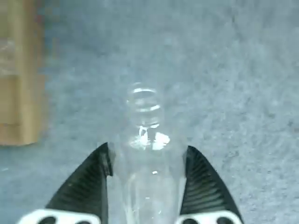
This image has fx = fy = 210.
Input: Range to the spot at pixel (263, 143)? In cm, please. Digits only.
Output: 23.6
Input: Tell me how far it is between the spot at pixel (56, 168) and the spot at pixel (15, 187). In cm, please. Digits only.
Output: 5.2
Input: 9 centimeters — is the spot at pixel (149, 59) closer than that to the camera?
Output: no
